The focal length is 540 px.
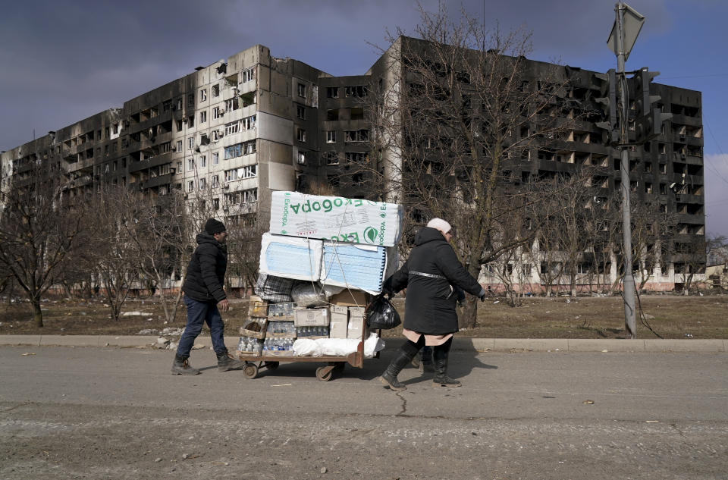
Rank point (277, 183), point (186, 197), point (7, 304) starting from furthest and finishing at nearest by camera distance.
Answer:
point (277, 183)
point (186, 197)
point (7, 304)

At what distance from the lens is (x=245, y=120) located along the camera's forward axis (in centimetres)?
5850

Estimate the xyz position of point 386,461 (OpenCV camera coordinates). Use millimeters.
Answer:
(157, 1551, 3766)

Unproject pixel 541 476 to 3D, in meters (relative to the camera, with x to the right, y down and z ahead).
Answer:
(1.14, 1.52, 3.45)

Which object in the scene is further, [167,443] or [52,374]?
[52,374]

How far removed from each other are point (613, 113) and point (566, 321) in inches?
346

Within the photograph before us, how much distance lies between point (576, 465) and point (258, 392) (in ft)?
12.1

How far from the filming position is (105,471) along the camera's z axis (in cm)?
369

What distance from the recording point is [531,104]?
531 inches

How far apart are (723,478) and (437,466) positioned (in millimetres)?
1783

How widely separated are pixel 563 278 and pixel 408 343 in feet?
145

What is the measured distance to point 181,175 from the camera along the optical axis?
218ft

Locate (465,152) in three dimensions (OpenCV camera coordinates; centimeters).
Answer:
(267, -232, 1416)

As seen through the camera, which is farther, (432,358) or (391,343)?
(391,343)

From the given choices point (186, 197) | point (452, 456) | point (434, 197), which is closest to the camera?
point (452, 456)

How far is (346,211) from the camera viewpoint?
6.86 metres

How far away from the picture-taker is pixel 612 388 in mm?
6109

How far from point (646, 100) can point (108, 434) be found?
10176mm

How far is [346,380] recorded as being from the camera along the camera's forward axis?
696cm

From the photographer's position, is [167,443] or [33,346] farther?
[33,346]

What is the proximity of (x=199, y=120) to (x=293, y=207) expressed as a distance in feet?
202

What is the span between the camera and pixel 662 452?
389cm

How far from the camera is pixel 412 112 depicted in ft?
45.9
